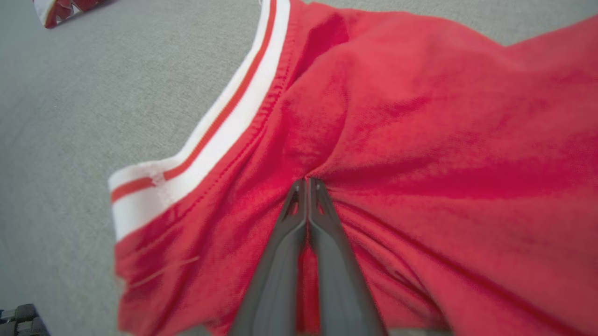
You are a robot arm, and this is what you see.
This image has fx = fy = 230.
Query: Estimate depth: pixel (75, 264). Measure in centimeters.
Result: 11.3 centimetres
Query: If I'm looking through this camera, how far away is pixel (360, 222), in centimeters?
Result: 8.9 centimetres
Query: Tell me how far into the scene pixel (172, 111) sits, measured from the camera. Measure in centimeters.
Result: 14.8 centimetres
Query: Which has more distance from the camera: pixel (503, 17) or pixel (102, 232)?
Result: Pixel (503, 17)
Query: How far from the camera would you say pixel (60, 251) is, in centimeters?
Result: 11.9 centimetres
Query: So how far away from us is pixel (75, 311) in this picture, in centimeters?
Result: 10.2 centimetres
Query: How much is the distance from pixel (75, 264) to pixel (172, 111), in centimeters?
Result: 9.8 centimetres
